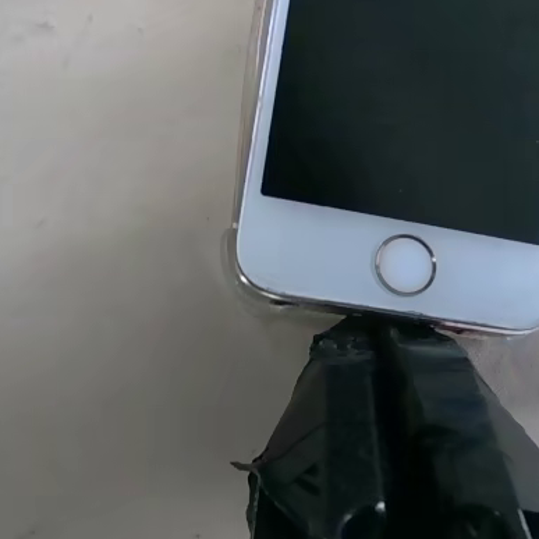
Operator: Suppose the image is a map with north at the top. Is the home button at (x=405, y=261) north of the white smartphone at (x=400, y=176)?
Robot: no
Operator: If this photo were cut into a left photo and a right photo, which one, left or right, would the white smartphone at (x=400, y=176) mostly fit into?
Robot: right
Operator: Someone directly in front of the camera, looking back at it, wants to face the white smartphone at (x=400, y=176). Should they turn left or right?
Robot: left
